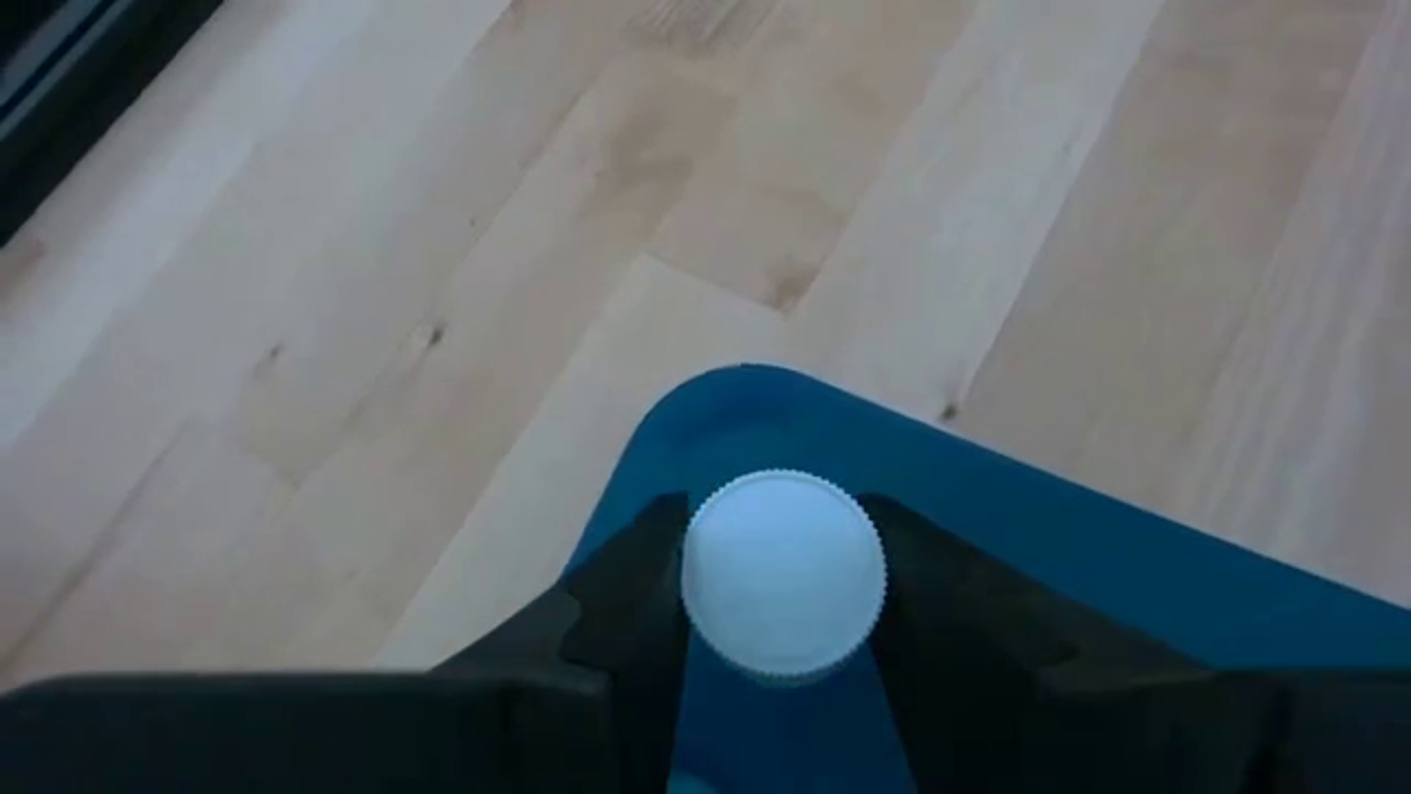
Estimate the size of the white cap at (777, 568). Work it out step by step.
Actual size ≈ 2.5 cm
Edge pixels: (708, 499), (856, 647)
Size in pixels = √((856 − 708)² + (647 − 499)²) = 209 px
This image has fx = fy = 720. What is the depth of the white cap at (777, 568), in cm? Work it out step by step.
Depth = focal length × actual size / size in pixels = 720 × 2.5 / 209 = 8.6 cm
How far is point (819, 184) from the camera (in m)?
0.194
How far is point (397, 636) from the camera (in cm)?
17.2
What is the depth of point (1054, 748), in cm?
5.6
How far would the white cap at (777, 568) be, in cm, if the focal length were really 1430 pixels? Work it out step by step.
Depth = focal length × actual size / size in pixels = 1430 × 2.5 / 209 = 17.1 cm
